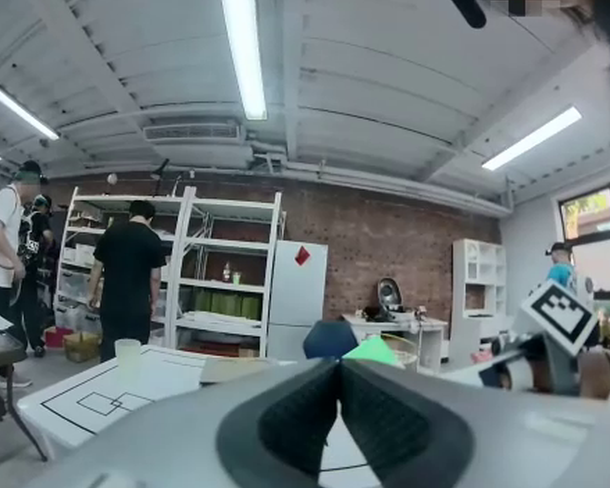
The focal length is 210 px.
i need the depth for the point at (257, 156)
252.4 centimeters

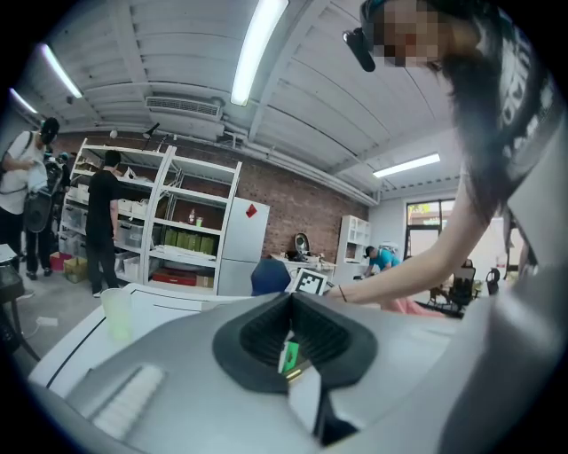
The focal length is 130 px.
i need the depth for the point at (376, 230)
338.1 centimeters

